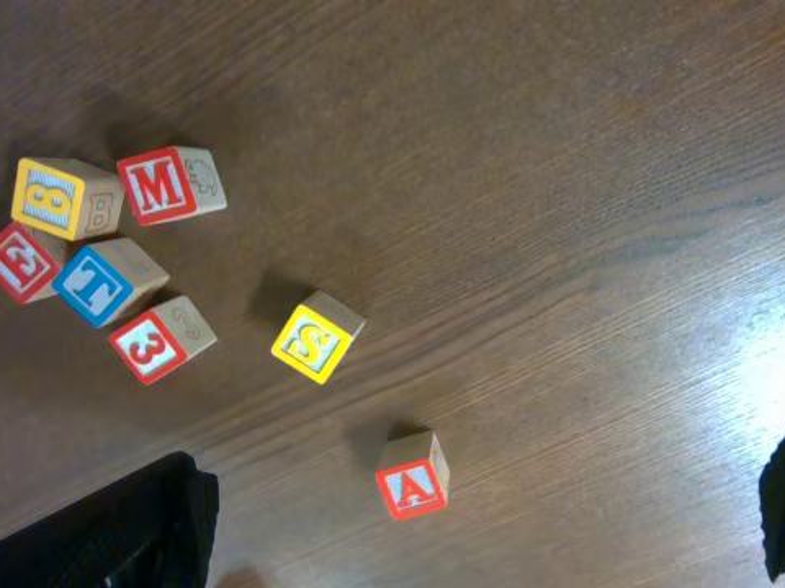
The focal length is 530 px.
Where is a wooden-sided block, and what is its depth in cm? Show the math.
Position in the image: (112, 275)
Opposite edges: (78, 311), (140, 248)
Size in pixels = sqrt((140 - 78)^2 + (311 - 248)^2) = 88 px
Actual size: about 4.1 cm
Distance = focal length * actual size / size in pixels = 530 * 4.1 / 88 = 24.7 cm
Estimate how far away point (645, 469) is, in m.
0.301
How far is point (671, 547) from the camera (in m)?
0.312
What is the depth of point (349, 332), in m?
0.256
